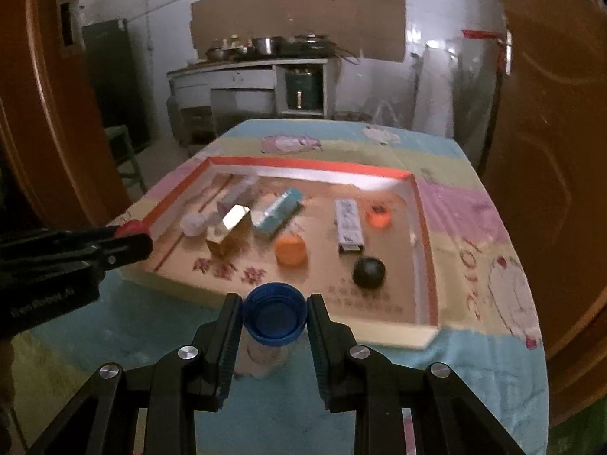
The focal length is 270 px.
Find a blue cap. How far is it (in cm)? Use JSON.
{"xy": [275, 309], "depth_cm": 12.4}
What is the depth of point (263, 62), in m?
1.439
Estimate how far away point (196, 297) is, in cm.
21.7
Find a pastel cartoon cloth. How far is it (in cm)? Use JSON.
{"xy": [272, 424], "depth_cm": 14.4}
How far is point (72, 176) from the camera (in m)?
0.272
